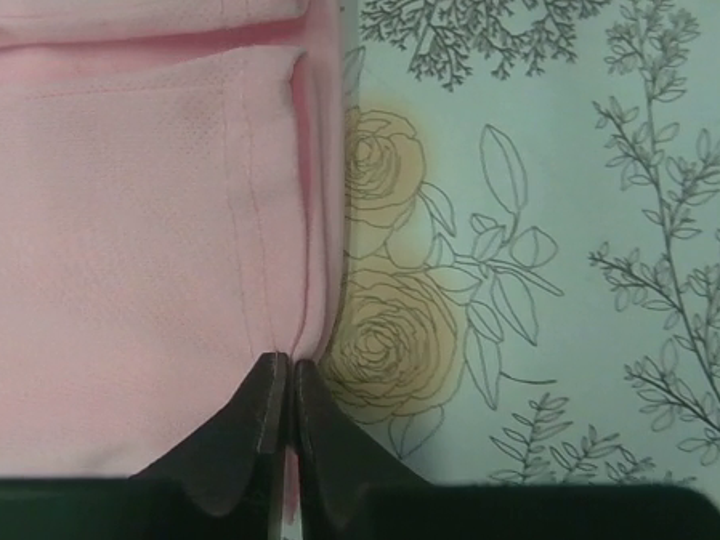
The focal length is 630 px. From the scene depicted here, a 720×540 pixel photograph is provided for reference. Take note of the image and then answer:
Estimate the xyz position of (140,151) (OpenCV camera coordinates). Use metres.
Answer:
(-0.054, -0.029, 0.151)

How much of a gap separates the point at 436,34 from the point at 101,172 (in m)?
0.087

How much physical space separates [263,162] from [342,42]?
33 mm

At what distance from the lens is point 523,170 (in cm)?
14.5

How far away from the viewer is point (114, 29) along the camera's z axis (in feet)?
0.493

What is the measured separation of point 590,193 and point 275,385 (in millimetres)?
81

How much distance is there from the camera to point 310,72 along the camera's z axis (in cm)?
14.9

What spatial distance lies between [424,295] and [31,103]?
0.360ft

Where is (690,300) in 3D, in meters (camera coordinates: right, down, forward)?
(0.070, 0.007, 0.142)

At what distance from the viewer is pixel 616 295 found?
0.470 feet

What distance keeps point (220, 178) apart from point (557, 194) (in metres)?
0.077

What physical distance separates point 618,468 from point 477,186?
7.0 cm

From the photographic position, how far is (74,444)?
0.524 feet

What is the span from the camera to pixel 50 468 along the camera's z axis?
0.162m

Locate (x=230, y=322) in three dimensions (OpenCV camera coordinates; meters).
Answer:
(-0.032, 0.013, 0.152)

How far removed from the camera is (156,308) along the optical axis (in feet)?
0.502

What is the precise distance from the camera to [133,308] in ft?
0.504

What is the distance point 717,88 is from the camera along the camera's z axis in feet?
0.460
